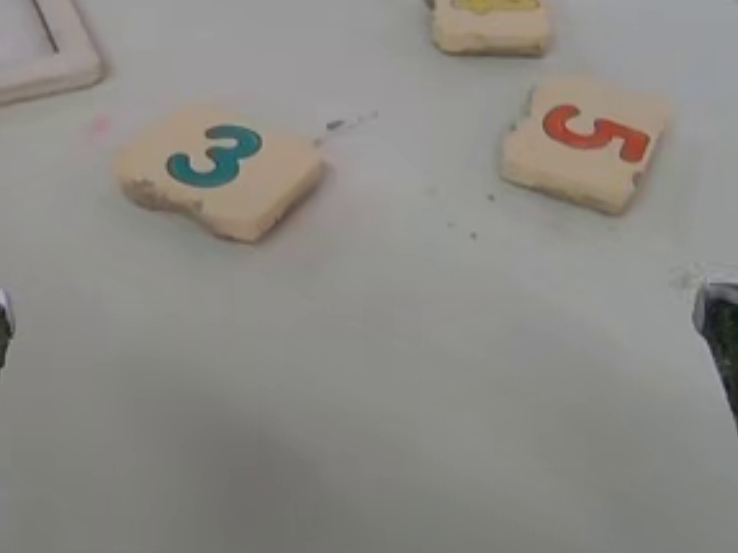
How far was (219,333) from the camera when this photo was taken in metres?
0.172

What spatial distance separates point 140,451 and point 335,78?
109 millimetres

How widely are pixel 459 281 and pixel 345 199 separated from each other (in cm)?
3.0

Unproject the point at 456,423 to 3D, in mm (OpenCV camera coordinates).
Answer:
(13, 23, 161)

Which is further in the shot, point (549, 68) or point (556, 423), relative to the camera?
point (549, 68)

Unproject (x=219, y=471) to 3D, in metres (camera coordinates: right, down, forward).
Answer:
(-0.023, 0.029, 0.151)

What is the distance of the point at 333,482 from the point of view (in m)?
0.152

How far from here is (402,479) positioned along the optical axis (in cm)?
15.3

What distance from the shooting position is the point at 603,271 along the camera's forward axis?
190mm

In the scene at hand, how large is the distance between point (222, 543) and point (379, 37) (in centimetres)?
14.0

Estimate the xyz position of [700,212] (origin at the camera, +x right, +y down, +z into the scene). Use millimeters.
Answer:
(64, -13, 204)

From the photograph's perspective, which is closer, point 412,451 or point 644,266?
point 412,451

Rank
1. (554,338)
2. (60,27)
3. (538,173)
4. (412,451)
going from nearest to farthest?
(412,451) < (554,338) < (538,173) < (60,27)

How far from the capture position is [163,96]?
221mm

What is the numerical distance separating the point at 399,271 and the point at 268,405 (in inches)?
1.54

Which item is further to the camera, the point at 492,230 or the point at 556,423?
the point at 492,230

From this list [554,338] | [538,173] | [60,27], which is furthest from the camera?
[60,27]

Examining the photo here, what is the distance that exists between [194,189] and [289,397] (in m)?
0.050

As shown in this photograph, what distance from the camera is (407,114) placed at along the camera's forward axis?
0.727 feet

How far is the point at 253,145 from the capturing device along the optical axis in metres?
0.201

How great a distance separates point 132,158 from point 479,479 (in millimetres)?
93

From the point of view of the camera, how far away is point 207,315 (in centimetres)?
17.5

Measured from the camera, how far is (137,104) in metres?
0.218
